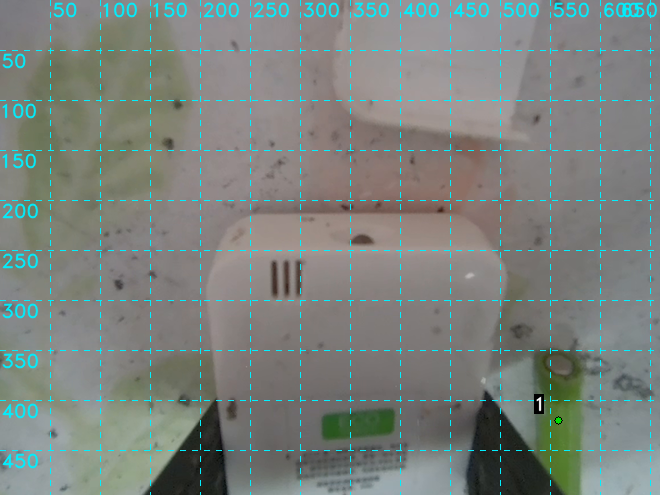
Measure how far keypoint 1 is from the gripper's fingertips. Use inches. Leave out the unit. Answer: 2.0
